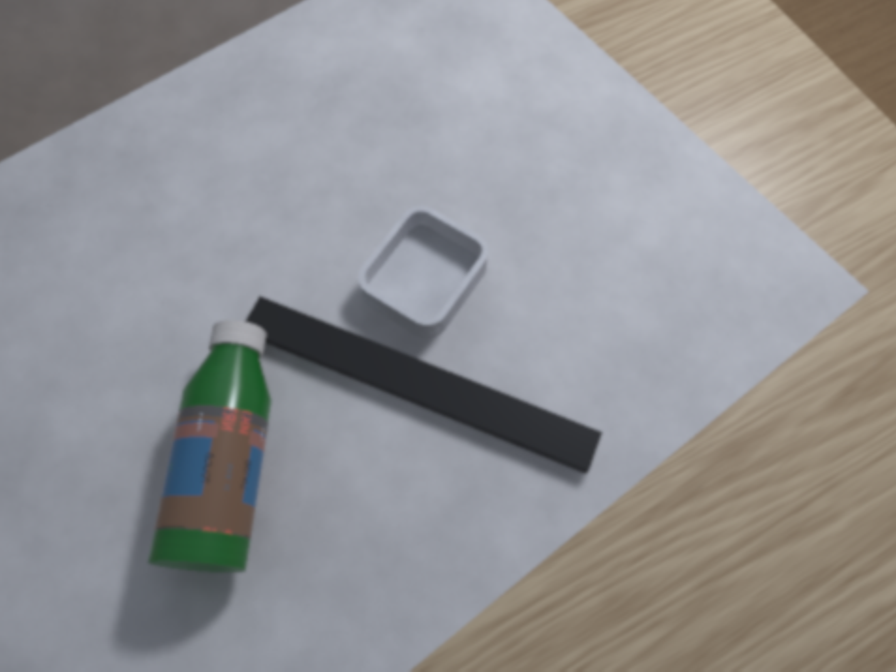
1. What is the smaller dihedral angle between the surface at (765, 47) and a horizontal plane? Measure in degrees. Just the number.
0
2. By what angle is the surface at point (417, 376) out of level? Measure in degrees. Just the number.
0
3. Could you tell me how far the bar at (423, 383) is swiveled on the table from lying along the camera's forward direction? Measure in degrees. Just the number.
69
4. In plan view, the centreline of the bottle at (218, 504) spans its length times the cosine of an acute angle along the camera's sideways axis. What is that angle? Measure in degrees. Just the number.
87
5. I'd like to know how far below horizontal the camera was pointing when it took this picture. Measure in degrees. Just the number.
67
